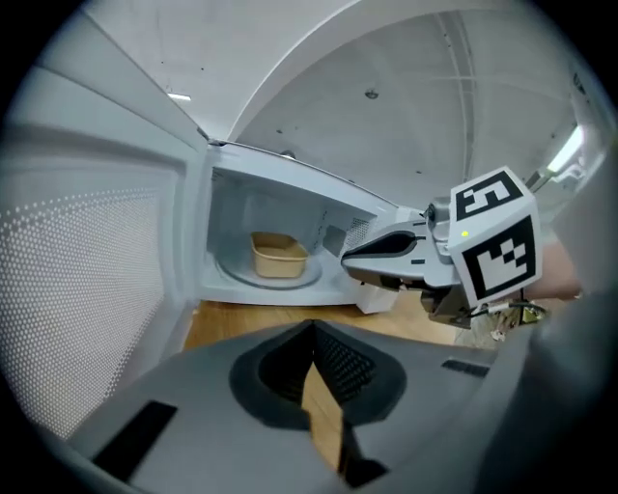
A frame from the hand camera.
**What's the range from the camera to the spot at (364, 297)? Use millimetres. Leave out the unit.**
304

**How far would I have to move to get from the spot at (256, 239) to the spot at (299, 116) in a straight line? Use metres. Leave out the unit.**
3.855

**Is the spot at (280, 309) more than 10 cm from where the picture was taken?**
yes

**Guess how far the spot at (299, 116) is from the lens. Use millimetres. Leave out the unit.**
2716

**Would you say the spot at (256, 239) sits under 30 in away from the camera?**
yes

